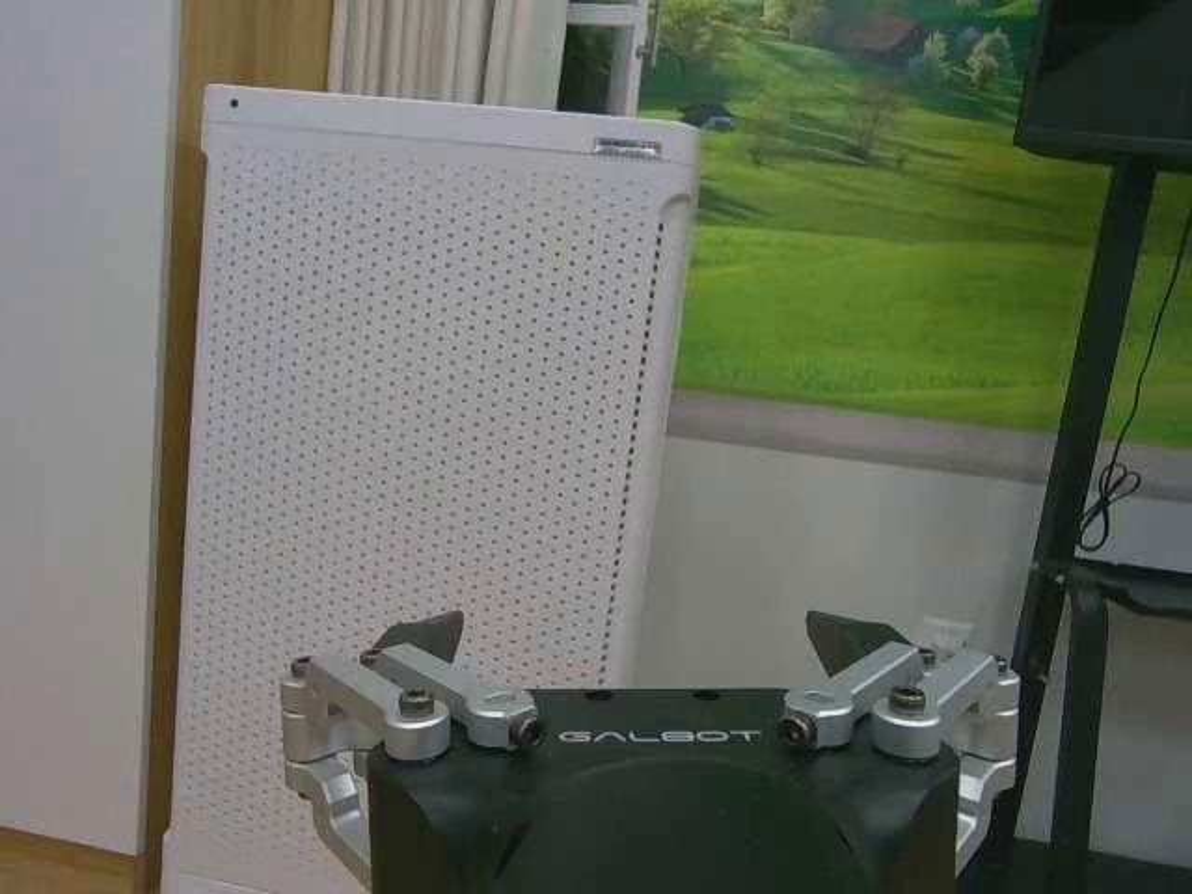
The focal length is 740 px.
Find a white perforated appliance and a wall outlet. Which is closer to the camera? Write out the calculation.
White perforated appliance: at (440, 293), depth ≈ 79.6 cm
Wall outlet: at (941, 634), depth ≈ 126.7 cm
Compare the depths: 79.6 < 126.7
Closer: white perforated appliance
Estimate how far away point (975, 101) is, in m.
1.161
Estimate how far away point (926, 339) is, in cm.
121.6
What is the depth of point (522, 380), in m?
0.795
